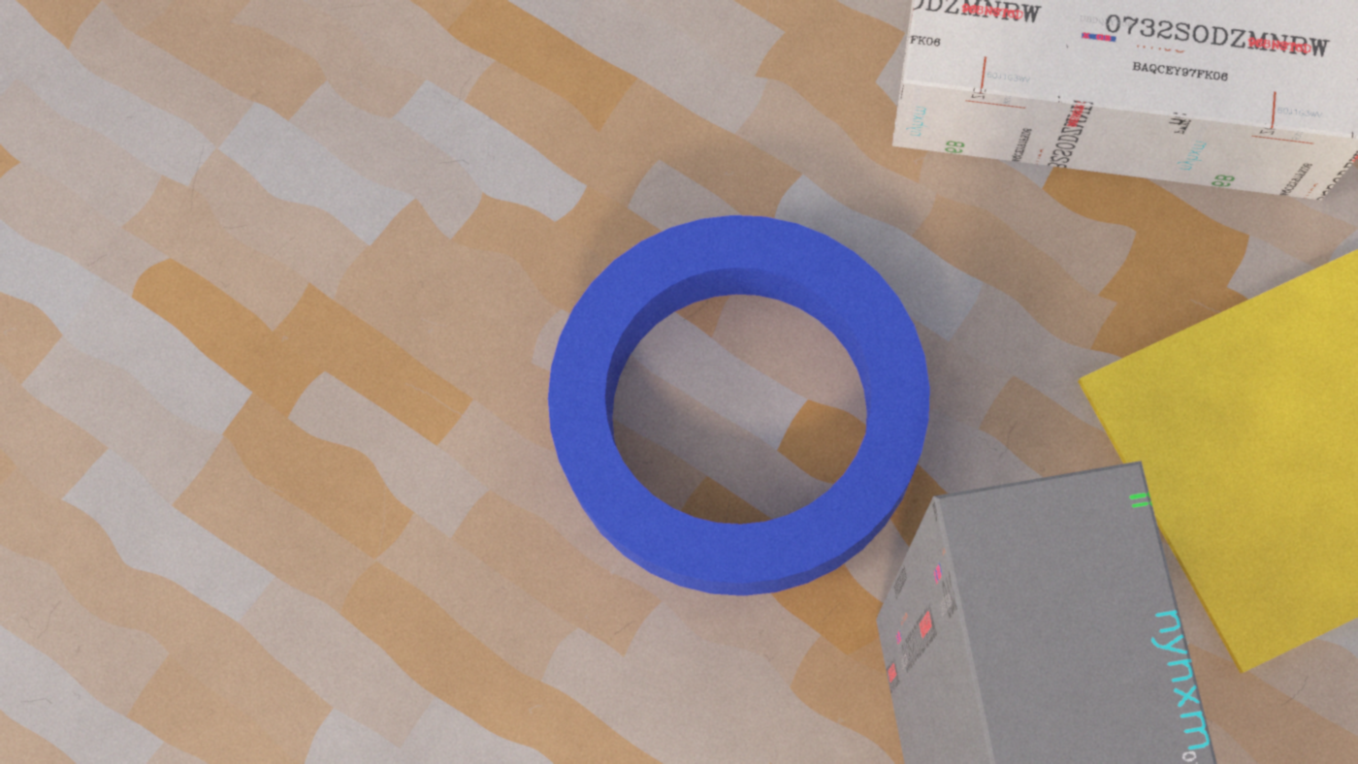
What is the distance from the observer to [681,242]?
479 millimetres

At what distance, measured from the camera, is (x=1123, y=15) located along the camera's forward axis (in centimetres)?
46.9

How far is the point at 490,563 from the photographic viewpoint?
1.576ft

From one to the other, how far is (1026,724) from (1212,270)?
24.3 centimetres

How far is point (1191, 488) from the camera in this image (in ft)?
1.549

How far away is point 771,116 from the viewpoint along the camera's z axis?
1.689ft

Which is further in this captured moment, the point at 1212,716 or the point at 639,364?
the point at 639,364

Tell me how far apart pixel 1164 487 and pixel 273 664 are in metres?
0.264

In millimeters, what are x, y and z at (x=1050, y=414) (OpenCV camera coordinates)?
(110, 10, 484)

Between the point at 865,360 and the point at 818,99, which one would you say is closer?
the point at 865,360

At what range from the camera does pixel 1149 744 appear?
291mm

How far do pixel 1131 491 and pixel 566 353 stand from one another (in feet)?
0.678

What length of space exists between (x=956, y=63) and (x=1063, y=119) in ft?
0.117

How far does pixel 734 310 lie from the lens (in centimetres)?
49.8

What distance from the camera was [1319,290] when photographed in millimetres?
486

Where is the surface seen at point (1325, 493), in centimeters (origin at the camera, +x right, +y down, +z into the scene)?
(18.6, 3.2, 47.0)

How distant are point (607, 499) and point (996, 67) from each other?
16.6 cm

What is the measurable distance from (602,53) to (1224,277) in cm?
20.5

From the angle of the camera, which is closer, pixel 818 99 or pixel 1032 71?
pixel 1032 71

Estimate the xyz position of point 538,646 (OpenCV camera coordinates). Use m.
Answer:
(-0.041, 0.076, 0.473)

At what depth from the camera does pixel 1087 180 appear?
1.652 ft
